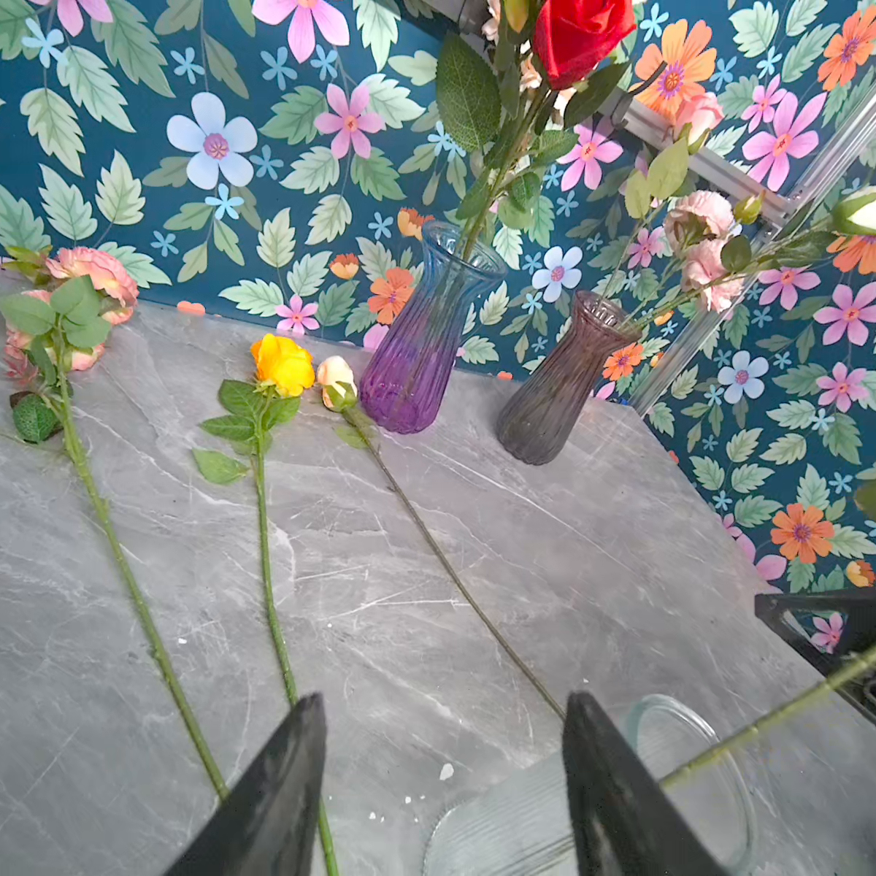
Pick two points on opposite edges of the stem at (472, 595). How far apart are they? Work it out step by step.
True span ≈ 38.0 cm
Endpoints: (344, 410), (556, 716)
Apparent span = √((556 − 344)² + (716 − 410)²) = 372 px
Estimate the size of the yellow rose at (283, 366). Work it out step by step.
True span ≈ 6.6 cm
Endpoints: (277, 336), (289, 396)
Apparent span = √((289 − 277)² + (396 − 336)²) = 61 px
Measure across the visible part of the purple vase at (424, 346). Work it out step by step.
True span ≈ 21.3 cm
Endpoints: (390, 430), (460, 259)
Apparent span = √((460 − 390)² + (430 − 259)²) = 185 px
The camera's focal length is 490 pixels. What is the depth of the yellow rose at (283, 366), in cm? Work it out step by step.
Depth = focal length × true span ÷ apparent span = 490 × 6.6 ÷ 61 = 53.0 cm
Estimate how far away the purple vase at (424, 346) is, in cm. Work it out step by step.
Depth = focal length × true span ÷ apparent span = 490 × 21.3 ÷ 185 = 56.4 cm
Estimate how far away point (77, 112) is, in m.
0.48
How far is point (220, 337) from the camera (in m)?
0.60
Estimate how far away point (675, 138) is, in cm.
62.4
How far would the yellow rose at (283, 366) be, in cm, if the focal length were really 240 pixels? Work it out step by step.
Depth = focal length × true span ÷ apparent span = 240 × 6.6 ÷ 61 = 26.0 cm
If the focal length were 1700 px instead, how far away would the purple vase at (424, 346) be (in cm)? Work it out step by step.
Depth = focal length × true span ÷ apparent span = 1700 × 21.3 ÷ 185 = 195.7 cm
